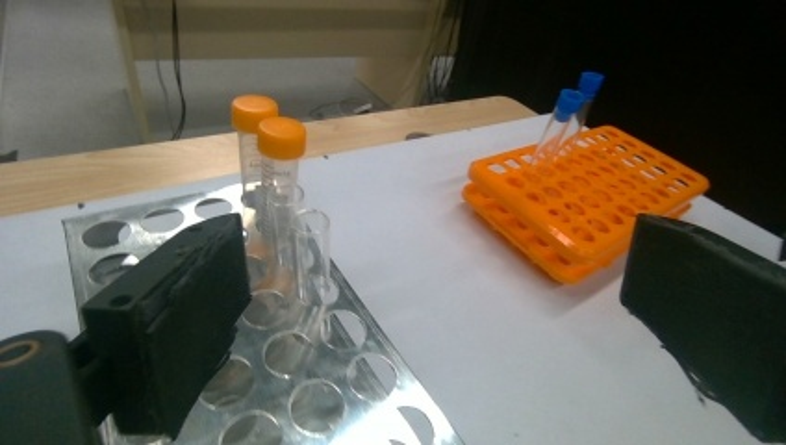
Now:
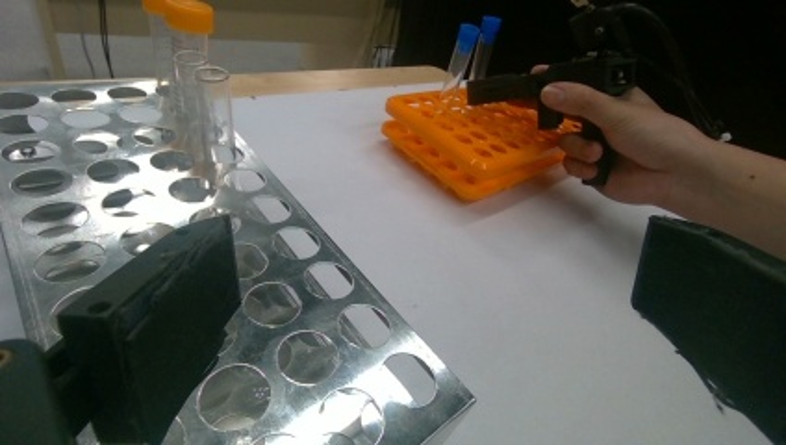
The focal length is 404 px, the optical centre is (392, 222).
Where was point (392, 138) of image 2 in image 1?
[473, 203]
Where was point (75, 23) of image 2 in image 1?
[151, 50]
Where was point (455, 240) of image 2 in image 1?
[551, 337]
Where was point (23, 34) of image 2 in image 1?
[107, 57]
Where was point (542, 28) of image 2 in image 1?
[616, 40]
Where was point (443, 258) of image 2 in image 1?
[541, 364]
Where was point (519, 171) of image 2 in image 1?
[620, 246]
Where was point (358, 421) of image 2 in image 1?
out of view
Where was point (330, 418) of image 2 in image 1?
out of view
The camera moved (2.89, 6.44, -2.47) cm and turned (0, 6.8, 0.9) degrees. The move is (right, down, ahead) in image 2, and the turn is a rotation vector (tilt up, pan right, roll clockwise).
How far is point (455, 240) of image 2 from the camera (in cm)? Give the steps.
Match in image 1: (551, 337)
Lens distortion: small
With the camera's turn undone = (551, 337) rotated by (0, -6.8, -0.9) degrees = (500, 331)
Shift in y = 331 − 240 = 91 px
Pixels from centre = 331 − 222 = 109 px
Depth = (focal length × move down − pixels from centre × move ahead) / shift = (404 × 6.44 − 109 × (-2.47)) / 91 = (2601.76 − (-269.23)) / 91 = 2870.99 / 91 = 31.5 cm
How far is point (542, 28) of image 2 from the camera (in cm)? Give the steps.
Match in image 1: (616, 40)
Lens distortion: small
With the camera's turn undone = (616, 40) rotated by (0, -6.8, -0.9) degrees = (554, 47)
Shift in y = 47 − 28 = 19 px
Pixels from centre = 47 − 222 = -175 px
Depth = (focal length × move down − pixels from centre × move ahead) / shift = (404 × 6.44 − (-175) × (-2.47)) / 19 = (2601.76 − 432.25) / 19 = 2169.51 / 19 = 114.2 cm
